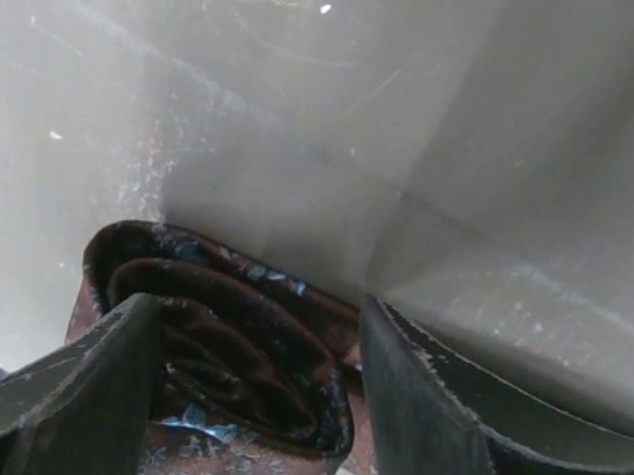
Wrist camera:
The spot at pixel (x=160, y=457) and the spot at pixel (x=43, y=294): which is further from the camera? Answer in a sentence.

Out of the spot at pixel (x=160, y=457) and the spot at pixel (x=43, y=294), the one further from the camera is the spot at pixel (x=43, y=294).

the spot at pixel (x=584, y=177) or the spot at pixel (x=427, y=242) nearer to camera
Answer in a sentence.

The spot at pixel (x=584, y=177) and the spot at pixel (x=427, y=242) differ in depth, and the closer of them is the spot at pixel (x=584, y=177).

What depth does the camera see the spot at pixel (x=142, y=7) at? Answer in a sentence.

The spot at pixel (x=142, y=7) appears at a camera distance of 13.8 cm.

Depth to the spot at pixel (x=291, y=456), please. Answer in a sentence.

The scene depth at the spot at pixel (x=291, y=456) is 14.7 cm.

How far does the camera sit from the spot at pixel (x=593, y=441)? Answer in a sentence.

The z-distance from the camera to the spot at pixel (x=593, y=441) is 7.2 cm.

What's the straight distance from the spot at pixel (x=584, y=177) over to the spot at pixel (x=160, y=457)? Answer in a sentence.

As the crow flies, the spot at pixel (x=584, y=177) to the spot at pixel (x=160, y=457) is 11.2 cm.

